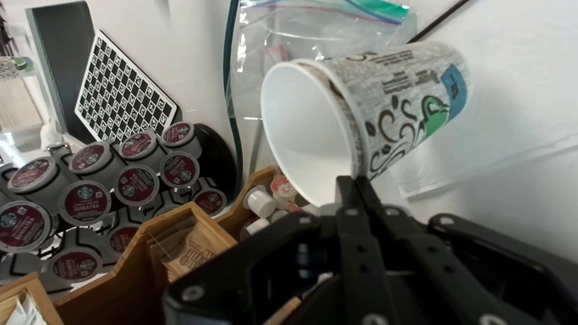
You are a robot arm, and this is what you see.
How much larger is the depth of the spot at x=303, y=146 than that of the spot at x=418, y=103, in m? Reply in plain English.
Depth-wise, the spot at x=303, y=146 exceeds the spot at x=418, y=103 by 0.046 m.
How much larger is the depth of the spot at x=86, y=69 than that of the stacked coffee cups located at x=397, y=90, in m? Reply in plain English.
Depth-wise, the spot at x=86, y=69 exceeds the stacked coffee cups located at x=397, y=90 by 0.562 m.
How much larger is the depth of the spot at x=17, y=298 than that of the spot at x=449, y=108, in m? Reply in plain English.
Depth-wise, the spot at x=17, y=298 exceeds the spot at x=449, y=108 by 0.043 m.
